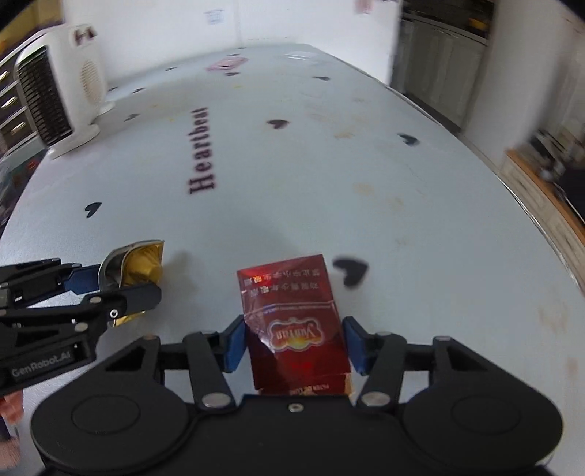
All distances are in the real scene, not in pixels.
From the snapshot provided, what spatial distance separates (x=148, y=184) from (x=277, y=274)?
0.22 meters

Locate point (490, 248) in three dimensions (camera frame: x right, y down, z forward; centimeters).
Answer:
(18.0, -0.5, 21.0)

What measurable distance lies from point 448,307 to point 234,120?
1.125ft

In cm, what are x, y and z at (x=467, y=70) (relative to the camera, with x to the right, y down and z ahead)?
(127.9, -138.1, 140.8)

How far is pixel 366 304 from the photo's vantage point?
180mm

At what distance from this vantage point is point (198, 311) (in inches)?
6.91

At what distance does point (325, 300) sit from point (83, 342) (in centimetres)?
12.3

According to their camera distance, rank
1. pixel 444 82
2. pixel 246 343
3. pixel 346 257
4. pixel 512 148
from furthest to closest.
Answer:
1. pixel 444 82
2. pixel 512 148
3. pixel 346 257
4. pixel 246 343

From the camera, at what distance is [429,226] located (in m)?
0.22

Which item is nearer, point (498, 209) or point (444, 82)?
point (498, 209)

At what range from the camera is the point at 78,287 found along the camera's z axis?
0.481 feet

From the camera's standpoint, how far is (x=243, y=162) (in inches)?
10.84

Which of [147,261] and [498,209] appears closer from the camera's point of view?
[147,261]

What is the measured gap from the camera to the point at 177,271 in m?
0.20

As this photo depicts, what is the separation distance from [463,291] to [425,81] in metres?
2.54

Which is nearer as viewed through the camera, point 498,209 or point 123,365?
point 123,365

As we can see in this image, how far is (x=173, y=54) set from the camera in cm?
63.4

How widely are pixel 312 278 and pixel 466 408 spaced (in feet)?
0.31

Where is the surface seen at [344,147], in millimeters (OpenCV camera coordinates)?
(53, -122, 294)

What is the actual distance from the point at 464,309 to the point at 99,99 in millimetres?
692

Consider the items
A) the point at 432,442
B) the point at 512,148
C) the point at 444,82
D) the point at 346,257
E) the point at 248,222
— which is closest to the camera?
the point at 432,442

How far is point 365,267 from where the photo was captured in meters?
0.20

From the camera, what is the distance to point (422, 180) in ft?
0.86
